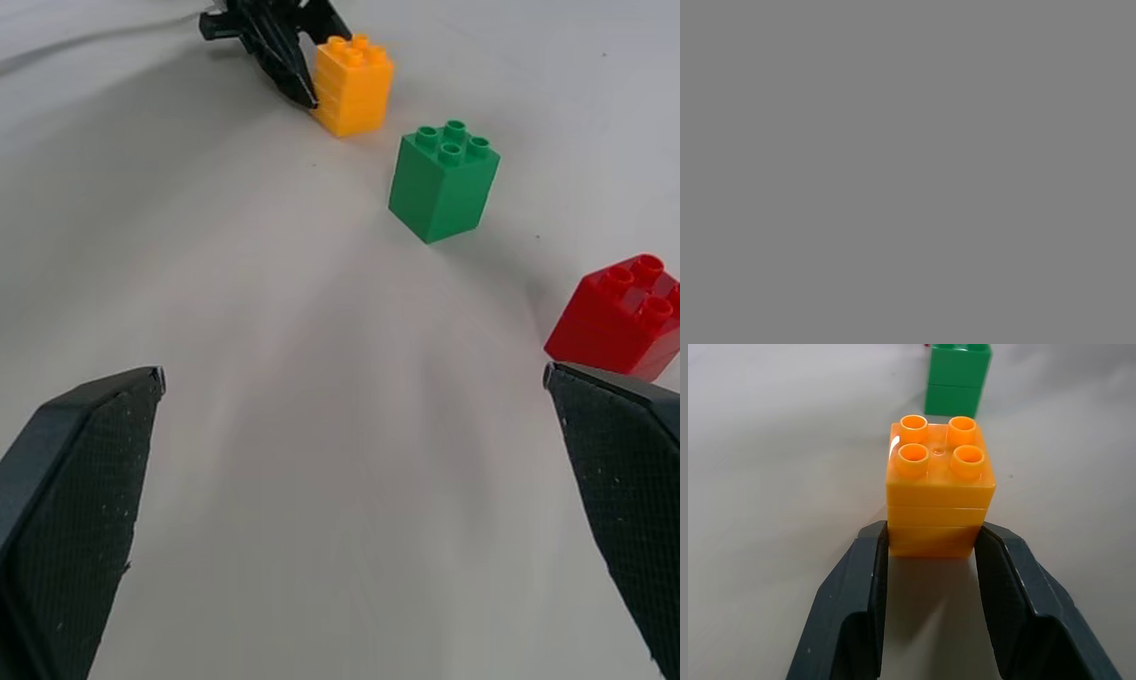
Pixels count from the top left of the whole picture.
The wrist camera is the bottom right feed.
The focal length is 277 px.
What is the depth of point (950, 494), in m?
0.084
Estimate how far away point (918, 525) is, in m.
0.095
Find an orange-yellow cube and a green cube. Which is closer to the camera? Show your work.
Orange-yellow cube: pixel (940, 483), depth: about 8.2 cm
Green cube: pixel (958, 378), depth: about 15.2 cm
Comparison: 8.2 < 15.2
Answer: orange-yellow cube
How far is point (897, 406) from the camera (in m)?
0.175
